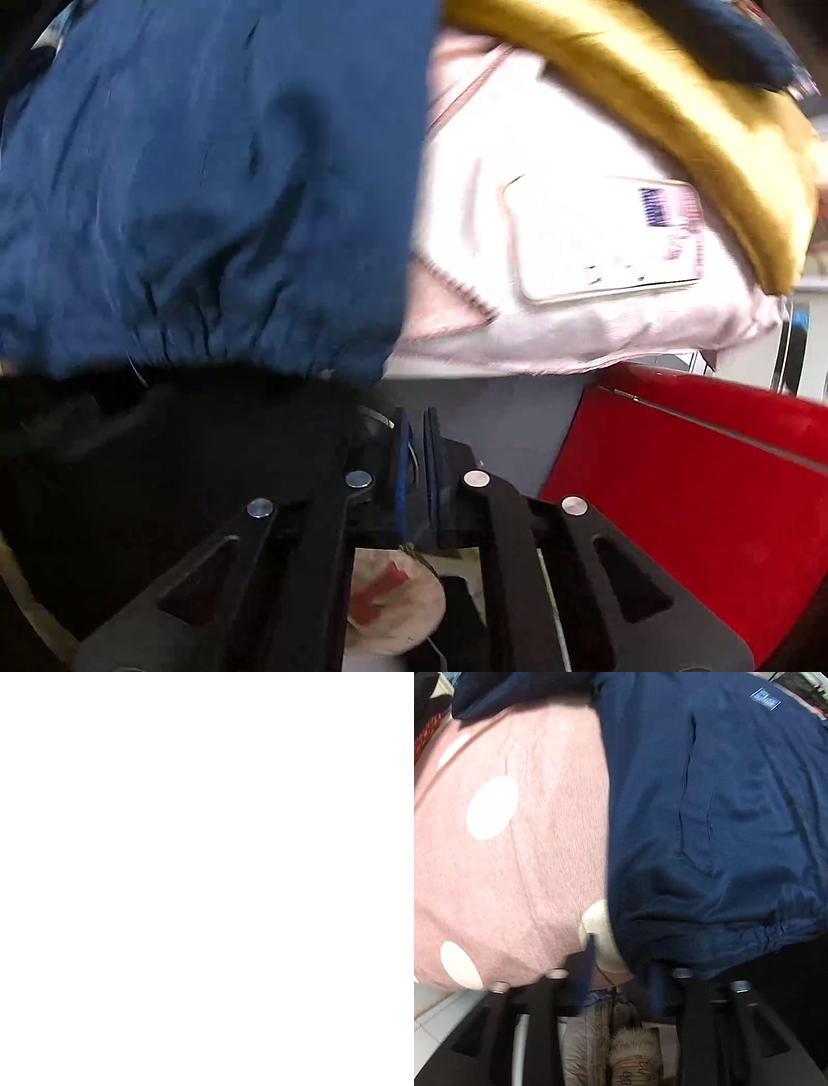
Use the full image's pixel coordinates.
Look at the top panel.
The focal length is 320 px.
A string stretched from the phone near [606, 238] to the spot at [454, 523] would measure 13.7 cm.
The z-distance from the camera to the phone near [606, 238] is 12.5 cm.
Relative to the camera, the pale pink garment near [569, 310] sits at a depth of 13.5 cm.
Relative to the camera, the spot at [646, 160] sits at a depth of 12.1 cm.
